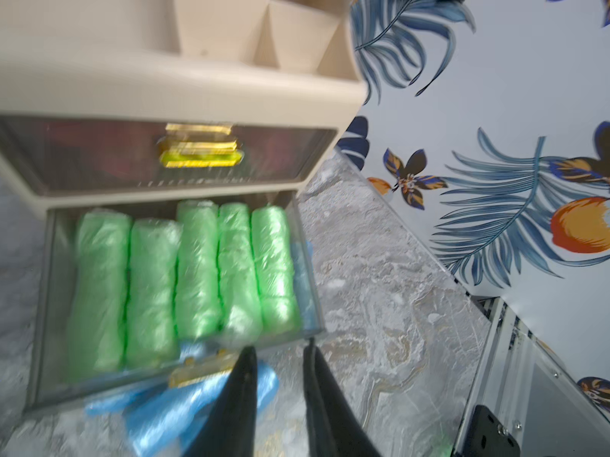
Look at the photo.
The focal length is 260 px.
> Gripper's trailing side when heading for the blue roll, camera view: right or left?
right
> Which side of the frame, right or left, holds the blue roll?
left
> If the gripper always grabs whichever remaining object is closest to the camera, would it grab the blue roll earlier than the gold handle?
no
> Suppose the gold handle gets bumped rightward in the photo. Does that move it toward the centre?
yes
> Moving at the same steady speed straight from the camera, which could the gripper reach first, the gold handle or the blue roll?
the gold handle
